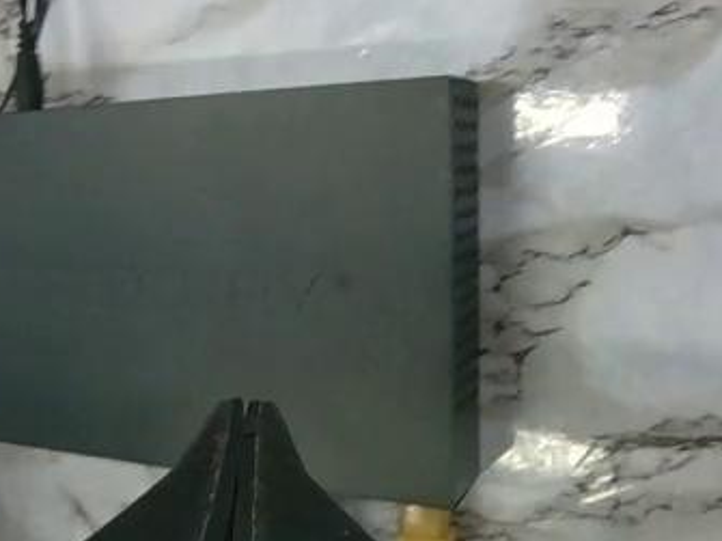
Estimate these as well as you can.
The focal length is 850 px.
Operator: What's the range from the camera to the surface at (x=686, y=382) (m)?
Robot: 0.20 meters
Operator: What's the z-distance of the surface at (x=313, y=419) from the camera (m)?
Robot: 0.21 meters
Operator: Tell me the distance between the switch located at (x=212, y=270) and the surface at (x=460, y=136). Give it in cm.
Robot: 7 centimeters
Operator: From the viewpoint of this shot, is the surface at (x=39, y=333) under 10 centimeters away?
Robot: no
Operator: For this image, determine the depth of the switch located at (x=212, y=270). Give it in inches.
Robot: 8 inches
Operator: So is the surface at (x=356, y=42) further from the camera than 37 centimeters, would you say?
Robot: no
